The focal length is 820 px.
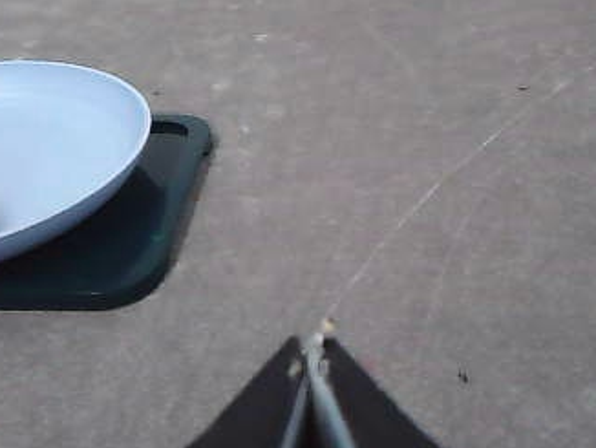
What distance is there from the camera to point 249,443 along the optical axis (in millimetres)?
94

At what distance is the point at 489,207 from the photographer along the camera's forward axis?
0.39 m

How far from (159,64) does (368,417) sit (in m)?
0.49

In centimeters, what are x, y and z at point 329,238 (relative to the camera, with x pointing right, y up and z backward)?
(1.5, -0.7, -37.9)

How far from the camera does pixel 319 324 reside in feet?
1.08

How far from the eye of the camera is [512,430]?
280 millimetres

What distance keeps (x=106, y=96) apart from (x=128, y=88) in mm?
18

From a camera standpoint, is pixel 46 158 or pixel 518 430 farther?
pixel 46 158

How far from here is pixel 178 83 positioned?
53.5 cm

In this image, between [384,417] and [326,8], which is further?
[326,8]

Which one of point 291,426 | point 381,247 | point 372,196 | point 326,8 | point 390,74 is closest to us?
point 291,426

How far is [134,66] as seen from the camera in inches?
21.99

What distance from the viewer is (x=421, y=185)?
414mm

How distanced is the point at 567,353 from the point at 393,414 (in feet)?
0.74

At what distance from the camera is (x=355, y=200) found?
0.41 meters

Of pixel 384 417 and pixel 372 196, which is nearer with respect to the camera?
pixel 384 417

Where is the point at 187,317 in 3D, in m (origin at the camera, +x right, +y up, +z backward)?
(-0.045, -0.038, -0.338)

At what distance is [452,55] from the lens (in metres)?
0.55

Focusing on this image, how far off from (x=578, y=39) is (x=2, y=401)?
1.446 ft

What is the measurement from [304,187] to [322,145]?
4.6cm

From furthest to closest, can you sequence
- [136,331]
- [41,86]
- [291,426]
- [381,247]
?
[41,86] → [381,247] → [136,331] → [291,426]

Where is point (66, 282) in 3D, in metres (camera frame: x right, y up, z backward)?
(-0.097, -0.025, -0.350)

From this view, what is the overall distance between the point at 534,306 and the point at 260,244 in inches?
4.88
